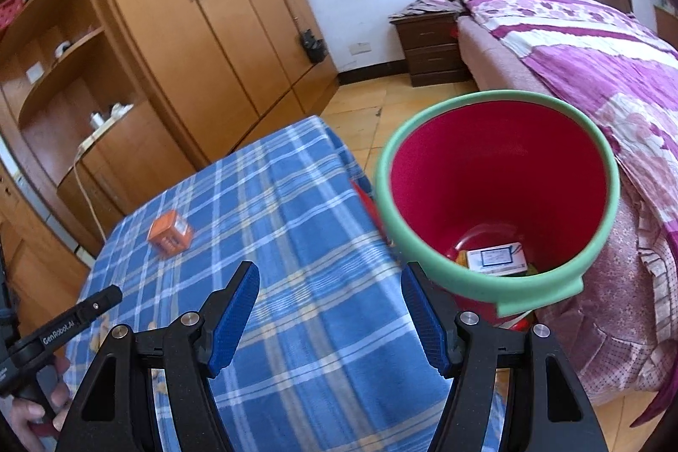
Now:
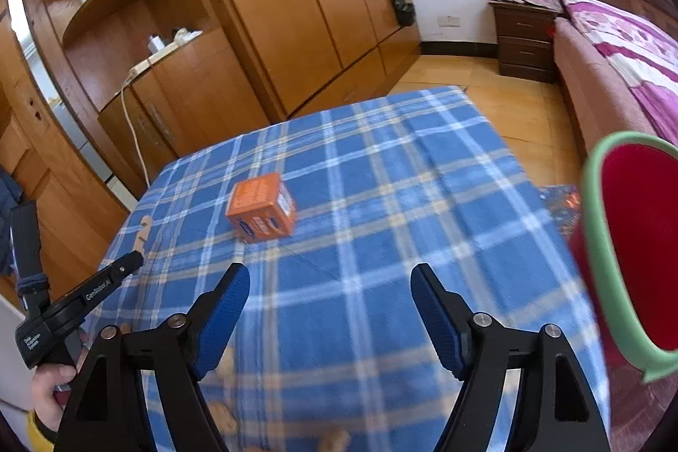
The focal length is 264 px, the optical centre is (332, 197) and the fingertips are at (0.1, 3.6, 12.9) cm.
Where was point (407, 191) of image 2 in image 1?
[255, 203]
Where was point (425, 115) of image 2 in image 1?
[281, 146]
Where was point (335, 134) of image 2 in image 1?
[222, 176]
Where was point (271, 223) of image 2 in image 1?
[173, 240]
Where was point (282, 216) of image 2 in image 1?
[180, 235]
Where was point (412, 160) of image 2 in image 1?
[262, 182]
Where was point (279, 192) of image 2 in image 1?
[176, 220]
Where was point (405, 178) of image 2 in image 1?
[256, 196]
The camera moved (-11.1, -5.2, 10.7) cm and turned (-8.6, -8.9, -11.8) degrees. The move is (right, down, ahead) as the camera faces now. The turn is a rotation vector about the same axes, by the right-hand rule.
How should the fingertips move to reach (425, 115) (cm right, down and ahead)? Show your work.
In image 1: (281, 146)
Lens distortion: too large to triangulate
Depth by eye ~ 30.8 cm
Right of the camera ~ 11.8 cm
Down from the camera ~ -10.5 cm
From the fingertips = (right, down, depth) - fingertips = (11.8, -10.5, 30.8) - (0.1, 3.6, 12.9) = (11.7, -14.1, 17.9) cm
Between the fingers? no
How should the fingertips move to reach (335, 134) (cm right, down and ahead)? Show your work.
In image 1: (222, 176)
Lens distortion: too large to triangulate
Depth by eye ~ 33.6 cm
Right of the camera ~ 0.4 cm
Down from the camera ~ -8.2 cm
From the fingertips = (right, down, depth) - fingertips = (0.4, -8.2, 33.6) - (0.1, 3.6, 12.9) = (0.3, -11.8, 20.7) cm
Between the fingers? no
